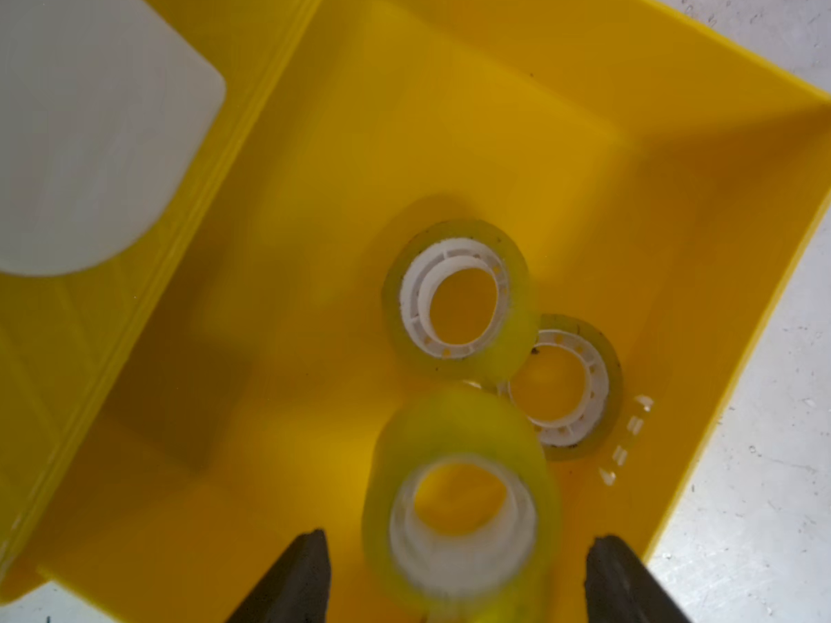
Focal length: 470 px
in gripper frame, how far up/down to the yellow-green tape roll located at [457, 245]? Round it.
Shift 0.04 meters up.
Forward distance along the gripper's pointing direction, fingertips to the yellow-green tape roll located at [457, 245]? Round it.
Around 0.07 meters to go.
